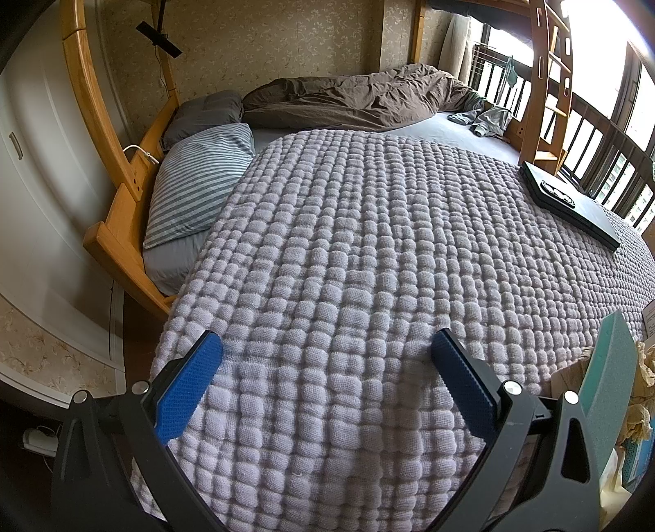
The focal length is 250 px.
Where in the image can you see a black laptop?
[569,202]

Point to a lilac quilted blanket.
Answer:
(368, 245)

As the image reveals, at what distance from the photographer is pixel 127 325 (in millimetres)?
982

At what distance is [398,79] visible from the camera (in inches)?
55.58

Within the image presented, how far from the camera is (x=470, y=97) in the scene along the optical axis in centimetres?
124.5

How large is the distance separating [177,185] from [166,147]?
53.8 cm

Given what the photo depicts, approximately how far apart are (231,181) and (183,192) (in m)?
0.164

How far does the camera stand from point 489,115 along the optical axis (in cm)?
114.7

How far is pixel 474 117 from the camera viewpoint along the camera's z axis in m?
1.229

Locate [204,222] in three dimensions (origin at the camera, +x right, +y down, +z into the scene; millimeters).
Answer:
(-376, -142, 712)

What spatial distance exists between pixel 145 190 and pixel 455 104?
6.184 ft

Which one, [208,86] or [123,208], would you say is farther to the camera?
[208,86]

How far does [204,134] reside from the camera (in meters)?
0.884

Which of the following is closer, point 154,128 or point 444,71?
point 154,128

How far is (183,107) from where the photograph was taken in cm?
120.6

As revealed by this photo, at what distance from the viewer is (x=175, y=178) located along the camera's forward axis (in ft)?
2.276

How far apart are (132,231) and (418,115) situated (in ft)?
4.984

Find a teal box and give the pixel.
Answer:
(610, 368)

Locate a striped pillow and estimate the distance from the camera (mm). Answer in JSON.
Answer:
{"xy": [201, 184], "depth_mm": 696}

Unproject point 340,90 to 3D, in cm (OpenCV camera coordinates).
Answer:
(8.9, -106.1, 123.5)

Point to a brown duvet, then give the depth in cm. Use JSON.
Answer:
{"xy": [360, 98], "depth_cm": 122.4}

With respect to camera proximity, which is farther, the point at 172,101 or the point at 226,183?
the point at 172,101
